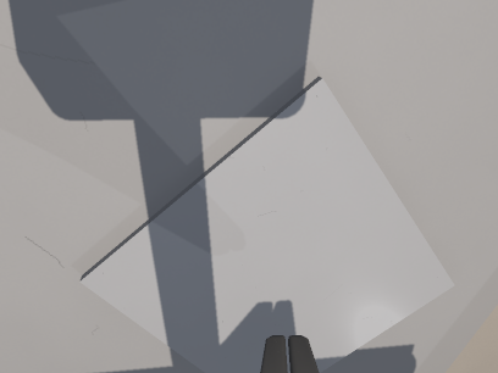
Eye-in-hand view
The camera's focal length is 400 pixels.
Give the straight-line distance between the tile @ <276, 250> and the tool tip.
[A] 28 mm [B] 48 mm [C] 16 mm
A
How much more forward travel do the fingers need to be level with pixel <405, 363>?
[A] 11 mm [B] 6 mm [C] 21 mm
C
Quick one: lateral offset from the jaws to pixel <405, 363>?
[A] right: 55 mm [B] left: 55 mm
A
